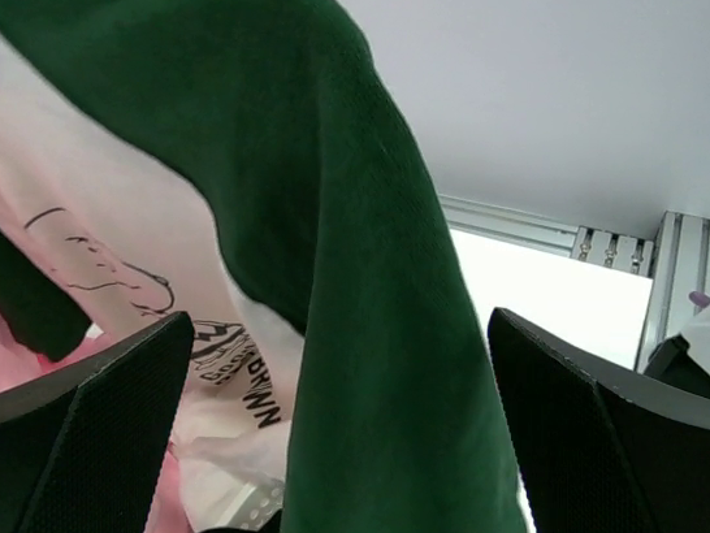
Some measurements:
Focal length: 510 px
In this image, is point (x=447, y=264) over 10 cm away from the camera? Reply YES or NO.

YES

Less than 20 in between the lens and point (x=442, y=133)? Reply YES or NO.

NO

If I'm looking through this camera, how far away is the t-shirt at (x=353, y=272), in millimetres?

125 mm

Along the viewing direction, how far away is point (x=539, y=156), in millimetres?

665 mm

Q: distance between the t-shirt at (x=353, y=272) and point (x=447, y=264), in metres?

0.023 m

